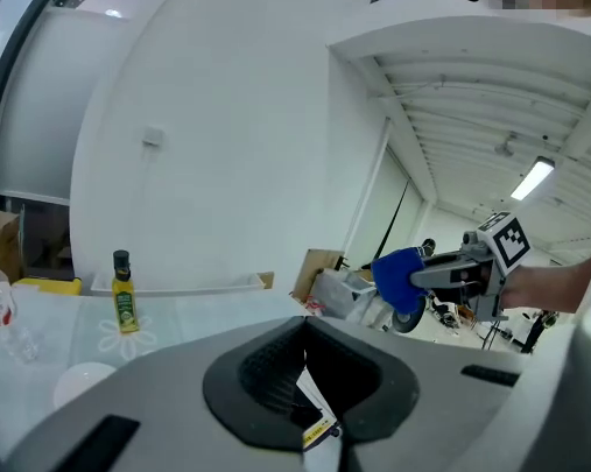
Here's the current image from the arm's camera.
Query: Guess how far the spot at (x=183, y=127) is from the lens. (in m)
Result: 0.726 metres
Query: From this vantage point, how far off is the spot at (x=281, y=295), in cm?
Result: 71.7 centimetres
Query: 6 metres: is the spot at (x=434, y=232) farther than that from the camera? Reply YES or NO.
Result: NO
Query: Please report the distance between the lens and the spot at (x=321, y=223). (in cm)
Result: 165.2 centimetres
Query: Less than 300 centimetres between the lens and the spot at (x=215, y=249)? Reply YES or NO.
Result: YES
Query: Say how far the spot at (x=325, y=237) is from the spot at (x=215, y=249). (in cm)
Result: 108.6 centimetres
